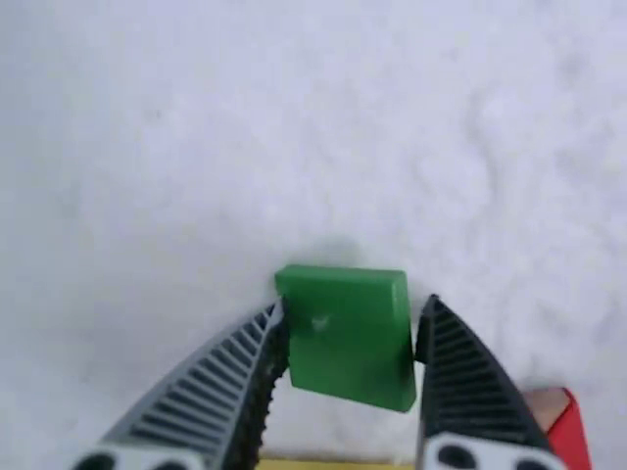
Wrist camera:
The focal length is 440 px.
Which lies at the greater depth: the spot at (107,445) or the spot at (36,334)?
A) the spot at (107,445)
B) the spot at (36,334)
B
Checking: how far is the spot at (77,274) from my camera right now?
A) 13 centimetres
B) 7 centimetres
A
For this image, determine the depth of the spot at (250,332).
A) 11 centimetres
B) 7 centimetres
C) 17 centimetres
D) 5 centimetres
A
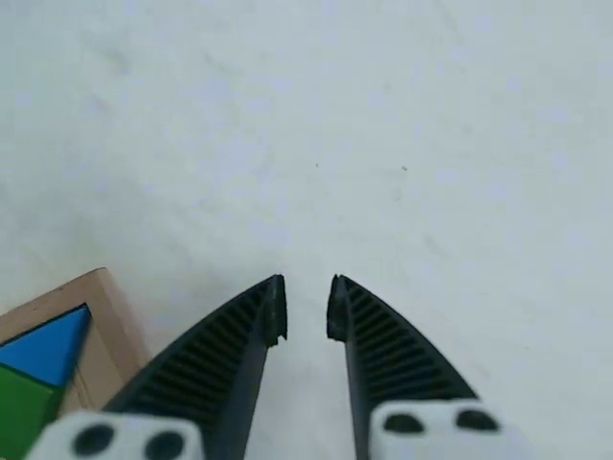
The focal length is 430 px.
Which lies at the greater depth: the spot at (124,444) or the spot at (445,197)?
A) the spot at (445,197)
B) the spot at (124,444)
A
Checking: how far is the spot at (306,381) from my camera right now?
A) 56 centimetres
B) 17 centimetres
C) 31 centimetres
B
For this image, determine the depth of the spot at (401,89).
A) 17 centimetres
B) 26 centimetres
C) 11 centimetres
A
